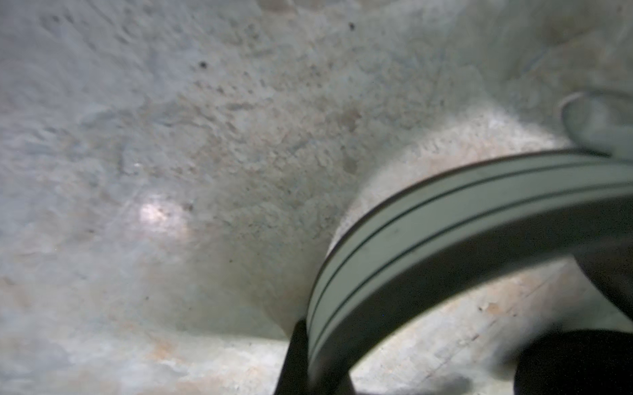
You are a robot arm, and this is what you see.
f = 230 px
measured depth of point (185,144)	6.3 centimeters
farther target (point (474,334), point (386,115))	Point (474,334)
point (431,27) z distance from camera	6.7 centimeters
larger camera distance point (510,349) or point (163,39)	Point (510,349)
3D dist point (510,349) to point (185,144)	19.7 centimeters
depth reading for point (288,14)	5.8 centimeters
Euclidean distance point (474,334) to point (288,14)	16.1 centimeters
